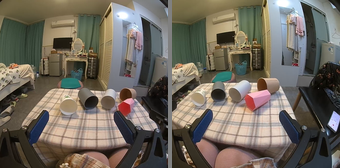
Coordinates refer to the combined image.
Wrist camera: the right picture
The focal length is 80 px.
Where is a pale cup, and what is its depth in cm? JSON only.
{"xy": [240, 92], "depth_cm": 32.8}
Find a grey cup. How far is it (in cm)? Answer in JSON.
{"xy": [218, 91], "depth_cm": 41.0}
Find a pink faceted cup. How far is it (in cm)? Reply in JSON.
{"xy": [257, 100], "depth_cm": 28.5}
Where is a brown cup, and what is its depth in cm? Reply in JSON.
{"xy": [268, 85], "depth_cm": 34.8}
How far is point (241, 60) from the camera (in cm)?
273.0
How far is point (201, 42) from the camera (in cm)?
269.6
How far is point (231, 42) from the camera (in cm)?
255.8
